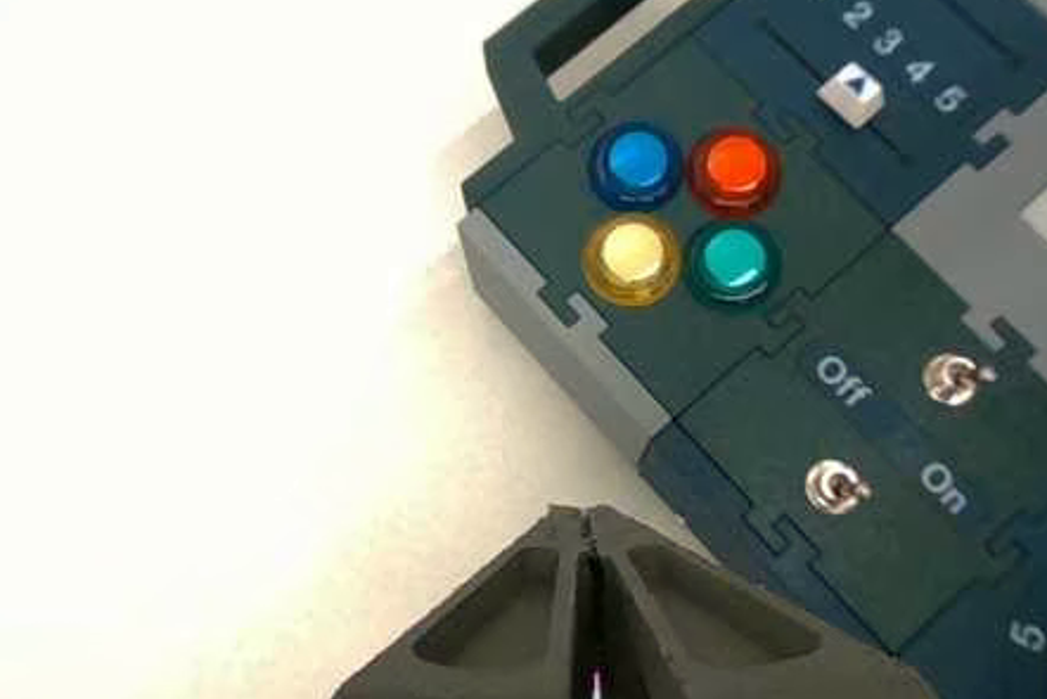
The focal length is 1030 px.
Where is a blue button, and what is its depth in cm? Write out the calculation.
Location: (636, 162)
Edge pixels: (593, 165), (678, 165)
Apparent size = 678 - 593 = 85 px
Real size ~ 2.9 cm
Depth = focal length * real size / apparent size = 1030 * 2.9 / 85 = 35.1 cm
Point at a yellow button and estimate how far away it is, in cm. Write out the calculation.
Location: (628, 249)
Edge pixels: (583, 259), (678, 259)
Apparent size = 678 - 583 = 95 px
Real size ~ 3.2 cm
Depth = focal length * real size / apparent size = 1030 * 3.2 / 95 = 34.7 cm
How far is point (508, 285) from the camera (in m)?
0.352
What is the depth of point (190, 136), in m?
0.462
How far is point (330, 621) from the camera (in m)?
0.410
